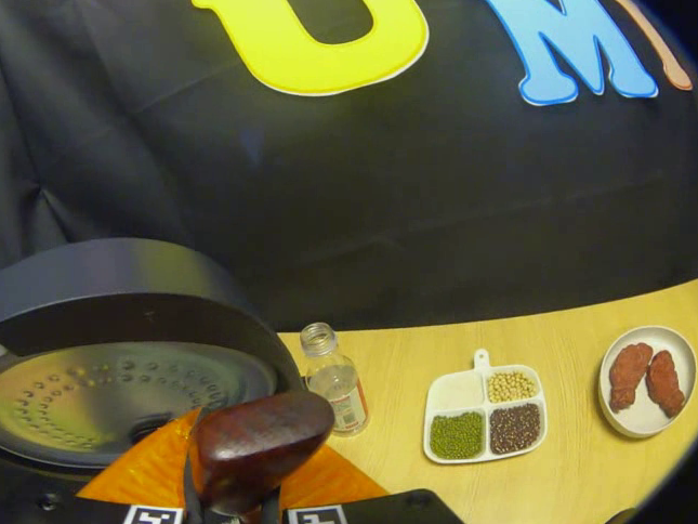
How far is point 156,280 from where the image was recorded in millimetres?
97

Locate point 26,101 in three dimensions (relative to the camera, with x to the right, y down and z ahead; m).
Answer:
(-0.664, -0.437, 0.429)

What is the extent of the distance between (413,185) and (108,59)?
0.617 metres

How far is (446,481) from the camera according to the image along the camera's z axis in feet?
1.118

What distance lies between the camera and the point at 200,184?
1.814 feet

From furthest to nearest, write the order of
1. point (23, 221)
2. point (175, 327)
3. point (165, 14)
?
point (23, 221) > point (165, 14) > point (175, 327)

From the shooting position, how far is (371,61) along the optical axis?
44.8 centimetres

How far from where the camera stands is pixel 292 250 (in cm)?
61.7

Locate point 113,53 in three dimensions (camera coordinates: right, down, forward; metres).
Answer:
(-0.389, -0.462, 0.419)

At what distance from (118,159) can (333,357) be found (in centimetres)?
55.6

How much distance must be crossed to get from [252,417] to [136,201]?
64.3 centimetres

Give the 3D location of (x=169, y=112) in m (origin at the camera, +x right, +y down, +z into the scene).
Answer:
(-0.289, -0.304, 0.488)

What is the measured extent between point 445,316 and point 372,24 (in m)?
0.601

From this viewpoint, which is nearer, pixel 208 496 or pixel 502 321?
pixel 208 496

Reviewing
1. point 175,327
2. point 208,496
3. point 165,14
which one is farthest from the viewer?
point 165,14

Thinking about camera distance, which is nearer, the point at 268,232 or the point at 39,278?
the point at 39,278

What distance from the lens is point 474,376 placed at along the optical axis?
1.573ft

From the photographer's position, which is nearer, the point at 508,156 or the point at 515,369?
the point at 515,369

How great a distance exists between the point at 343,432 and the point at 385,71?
59.7 centimetres

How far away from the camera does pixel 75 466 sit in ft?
0.500

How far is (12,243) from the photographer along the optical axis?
44.3cm

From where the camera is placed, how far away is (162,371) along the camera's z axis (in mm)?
144

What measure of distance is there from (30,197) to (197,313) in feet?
2.477
